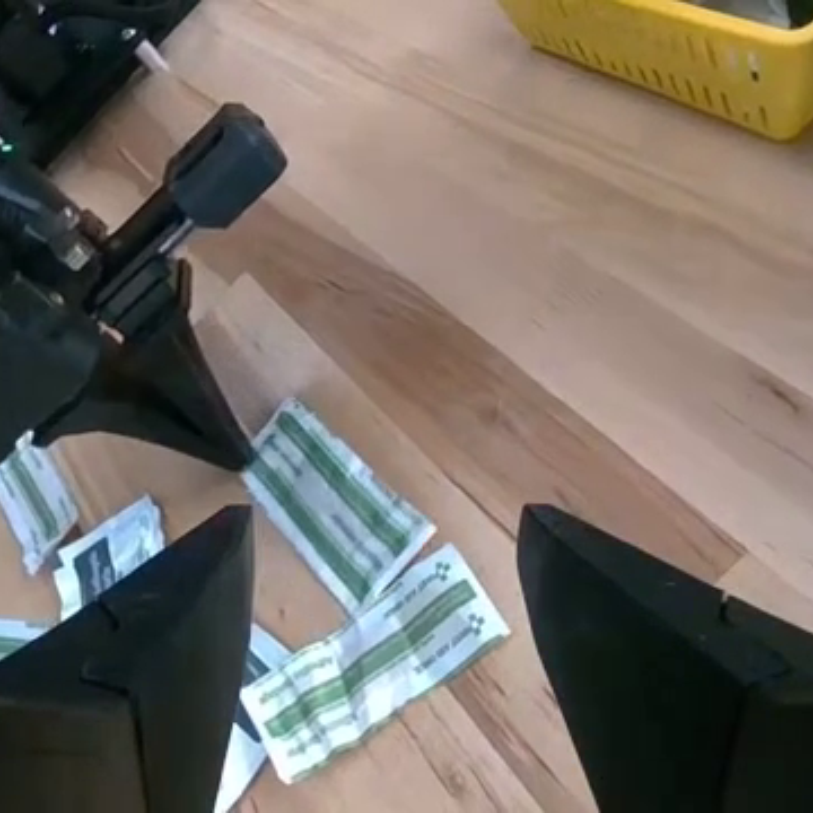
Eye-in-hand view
physical length of the green-and-white strip packet near <351, 678> = 87 mm
direct distance the yellow bin near <748, 71>–the green-and-white strip packet near <351, 678> = 218 mm
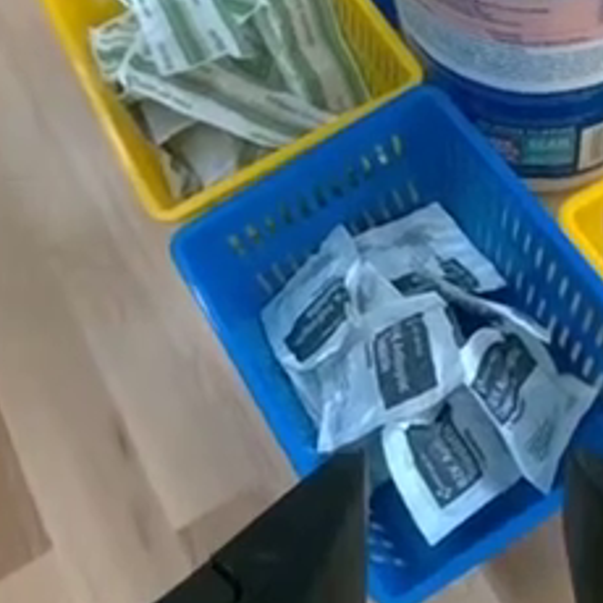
direct distance the white packet near <452, 467>–the slotted blue bin near <412, 158> = 122 mm
